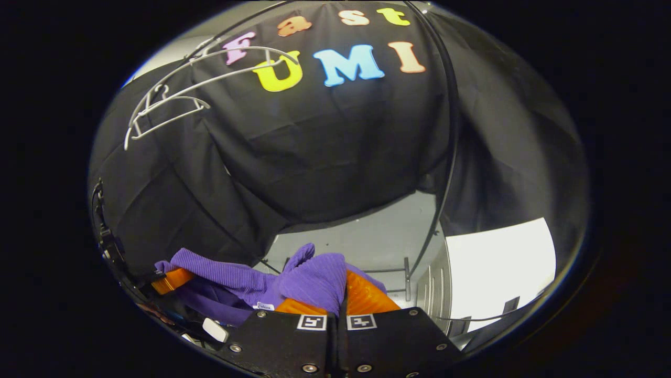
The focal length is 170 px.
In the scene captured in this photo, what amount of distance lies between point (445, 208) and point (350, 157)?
796 millimetres

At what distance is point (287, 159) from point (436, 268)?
3.390 feet

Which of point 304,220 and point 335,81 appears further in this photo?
point 304,220

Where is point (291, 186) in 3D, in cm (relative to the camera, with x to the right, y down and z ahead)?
(-30.6, -5.2, 113.5)

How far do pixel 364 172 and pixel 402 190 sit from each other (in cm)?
38.7

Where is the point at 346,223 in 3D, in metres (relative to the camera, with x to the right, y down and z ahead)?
(0.078, 0.261, 1.236)

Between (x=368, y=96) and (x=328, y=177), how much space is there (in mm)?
648

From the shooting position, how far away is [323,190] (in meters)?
1.167

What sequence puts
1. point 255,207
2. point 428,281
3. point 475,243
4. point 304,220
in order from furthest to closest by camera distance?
point 304,220 > point 255,207 > point 428,281 > point 475,243

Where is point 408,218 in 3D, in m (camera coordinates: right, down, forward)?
(0.524, 0.203, 1.118)

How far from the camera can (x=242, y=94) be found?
2.628 ft

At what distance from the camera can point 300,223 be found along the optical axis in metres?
1.340

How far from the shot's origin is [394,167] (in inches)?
44.40

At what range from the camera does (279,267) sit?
1.009 meters

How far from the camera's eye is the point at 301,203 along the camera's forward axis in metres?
1.220

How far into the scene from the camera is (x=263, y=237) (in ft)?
3.888

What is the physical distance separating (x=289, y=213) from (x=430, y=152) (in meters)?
1.219

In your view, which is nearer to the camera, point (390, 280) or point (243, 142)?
point (390, 280)

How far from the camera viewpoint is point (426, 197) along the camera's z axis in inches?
48.29

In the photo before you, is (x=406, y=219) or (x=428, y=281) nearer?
(x=428, y=281)

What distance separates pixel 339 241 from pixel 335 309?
1.071 metres

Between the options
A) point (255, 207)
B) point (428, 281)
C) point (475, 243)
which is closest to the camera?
point (475, 243)

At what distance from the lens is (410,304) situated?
0.620 meters
